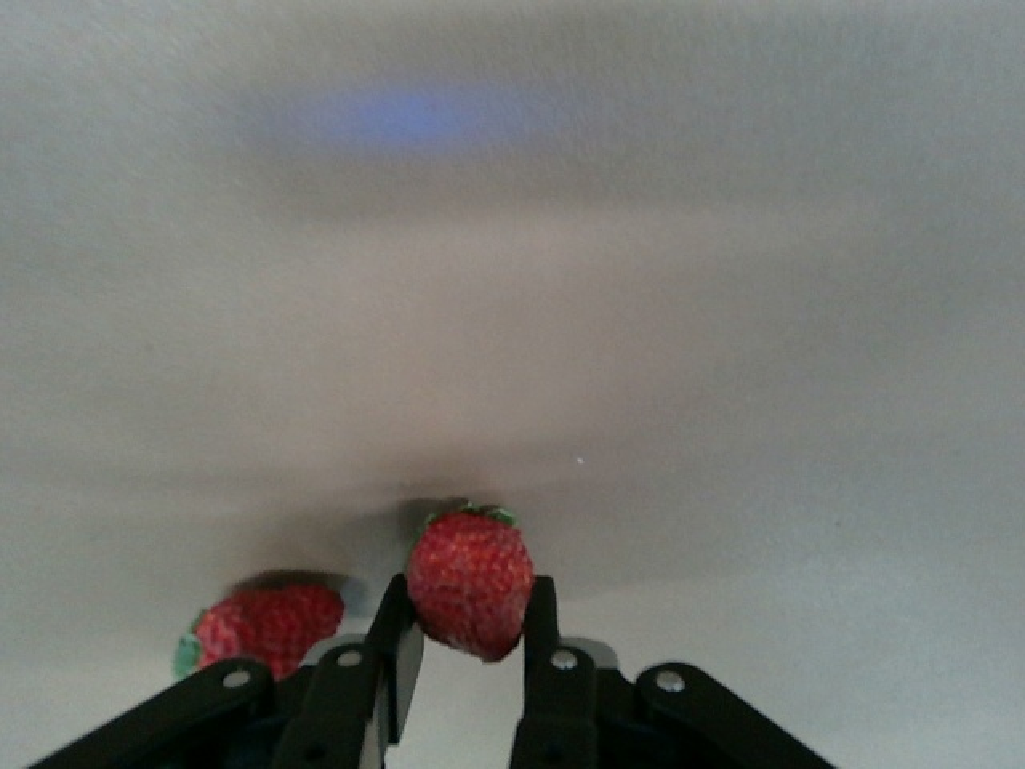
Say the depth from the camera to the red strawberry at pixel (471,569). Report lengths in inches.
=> roughly 5 in
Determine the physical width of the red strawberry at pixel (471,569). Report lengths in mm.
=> roughly 29 mm
